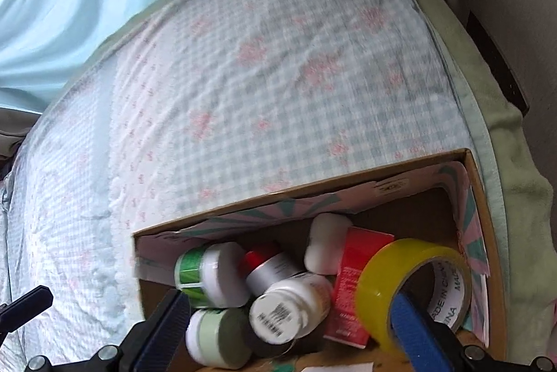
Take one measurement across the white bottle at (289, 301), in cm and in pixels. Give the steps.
Real size ≈ 4.5 cm
Edges: (282, 280), (302, 337)
Size in the image = √((302 − 282)² + (337 − 280)²) = 60 px
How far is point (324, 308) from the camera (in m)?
0.219
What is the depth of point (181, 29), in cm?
40.1
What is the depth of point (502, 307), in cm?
13.6
